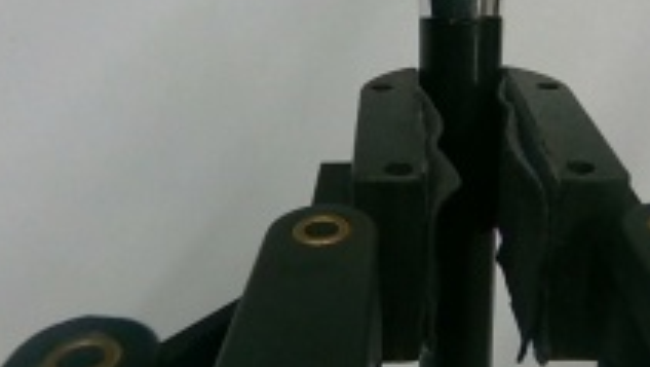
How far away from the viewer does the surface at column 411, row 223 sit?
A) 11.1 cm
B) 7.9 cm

B) 7.9 cm

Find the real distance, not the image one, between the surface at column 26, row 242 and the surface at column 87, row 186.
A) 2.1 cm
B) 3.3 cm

A) 2.1 cm

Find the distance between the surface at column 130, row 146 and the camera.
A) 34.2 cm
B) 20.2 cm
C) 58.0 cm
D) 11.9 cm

B) 20.2 cm

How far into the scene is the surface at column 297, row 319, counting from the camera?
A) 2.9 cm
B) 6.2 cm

B) 6.2 cm

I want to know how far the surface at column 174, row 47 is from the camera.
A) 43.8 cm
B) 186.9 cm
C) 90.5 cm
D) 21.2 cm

D) 21.2 cm

